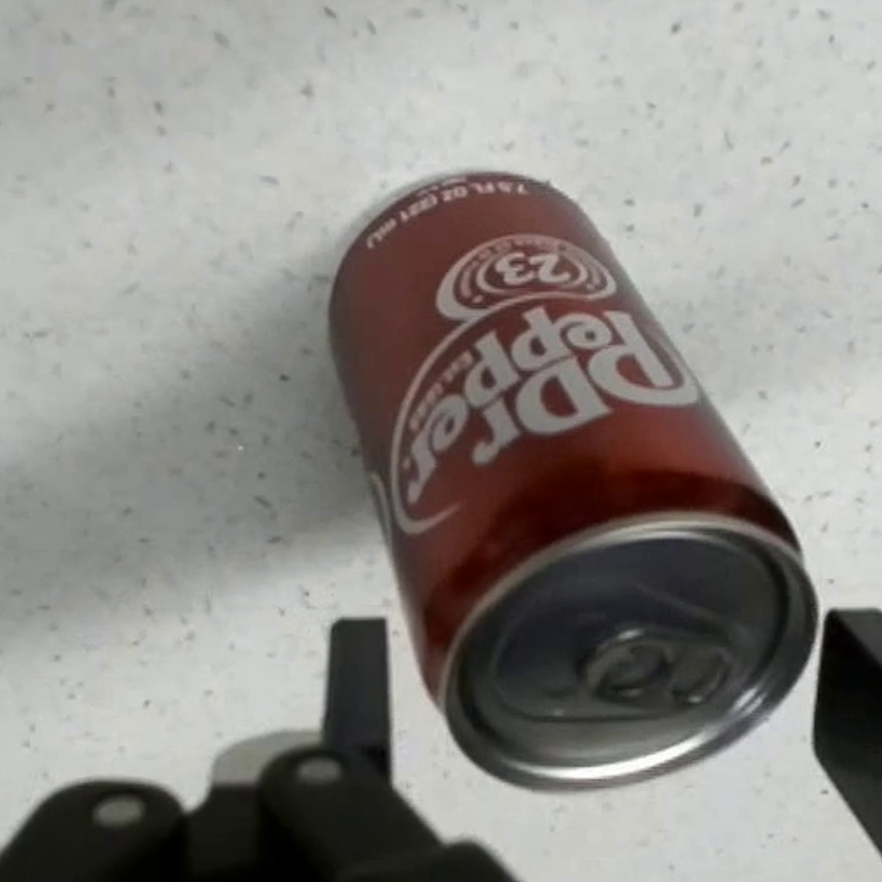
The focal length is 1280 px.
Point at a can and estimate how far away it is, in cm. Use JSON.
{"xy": [593, 544], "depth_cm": 16.7}
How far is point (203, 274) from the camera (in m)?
0.240
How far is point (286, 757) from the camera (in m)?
0.126
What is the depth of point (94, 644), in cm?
29.7
